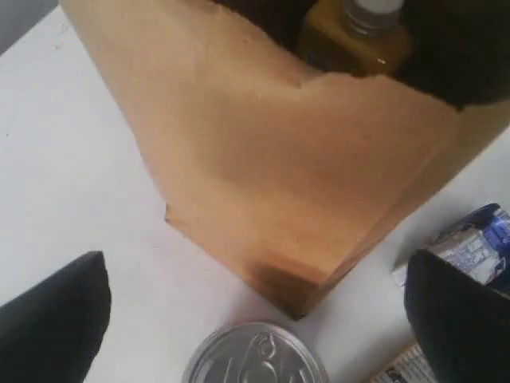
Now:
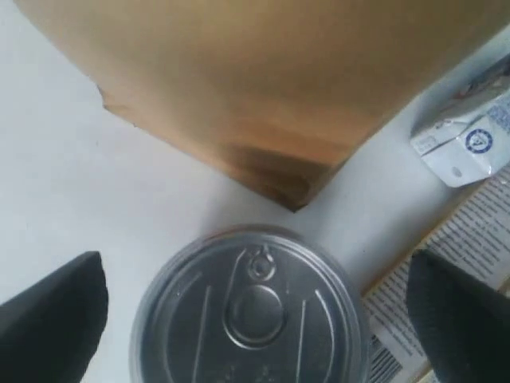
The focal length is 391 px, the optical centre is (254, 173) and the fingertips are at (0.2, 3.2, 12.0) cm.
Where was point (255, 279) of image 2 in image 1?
[261, 357]
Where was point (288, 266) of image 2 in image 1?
[283, 350]
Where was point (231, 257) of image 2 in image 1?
[247, 339]
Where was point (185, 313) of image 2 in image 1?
[214, 376]
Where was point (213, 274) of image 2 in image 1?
[234, 350]
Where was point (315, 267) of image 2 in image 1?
[300, 353]
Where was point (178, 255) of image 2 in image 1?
[213, 334]
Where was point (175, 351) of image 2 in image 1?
out of view
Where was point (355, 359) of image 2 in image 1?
out of view
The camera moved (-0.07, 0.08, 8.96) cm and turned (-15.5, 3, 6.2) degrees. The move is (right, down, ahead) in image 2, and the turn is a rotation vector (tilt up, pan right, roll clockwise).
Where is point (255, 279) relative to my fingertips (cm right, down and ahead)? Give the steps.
Same point in image 1: (261, 357)
Lens distortion: small
Without the rotation = (261, 357) rotated by (15.5, -3, -6.2) degrees = (253, 239)
Parallax in y = 239 - 279 = -40 px
Pixels from centre = 239 - 173 = 66 px
Depth = (focal length × move down - pixels from centre × move ahead) / parallax = (391 × 0.08 - 66 × 8.96) / (-40) = (31.28 - 591.36) / (-40) = -560.08 / (-40) = 14.0 cm
Right of the camera = (x - centre x) × depth / focal length = (255 - 254) × 14.0 / 391 = 0.0 cm
Down from the camera = (y - centre y) × depth / focal length = (279 - 173) × 14.0 / 391 = 3.8 cm
From the fingertips = (right, down, depth) - fingertips = (0.0, 3.8, 14.0) - (0.2, 3.2, 12.0) = (-0.2, 0.6, 2.0) cm
Between the fingers? no
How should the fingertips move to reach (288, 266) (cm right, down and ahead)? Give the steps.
Same point in image 1: (283, 350)
Lens distortion: small
Without the rotation = (283, 350) rotated by (15.5, -3, -6.2) degrees = (273, 231)
Parallax in y = 231 - 266 = -35 px
Pixels from centre = 231 - 173 = 58 px
Depth = (focal length × move down - pixels from centre × move ahead) / parallax = (391 × 0.08 - 58 × 8.96) / (-35) = (31.28 - 519.68) / (-35) = -488.4 / (-35) = 14.0 cm
Right of the camera = (x - centre x) × depth / focal length = (288 - 254) × 14.0 / 391 = 1.2 cm
Down from the camera = (y - centre y) × depth / focal length = (266 - 173) × 14.0 / 391 = 3.3 cm
From the fingertips = (right, down, depth) - fingertips = (1.2, 3.3, 14.0) - (0.2, 3.2, 12.0) = (1.0, 0.1, 2.0) cm
Between the fingers? no
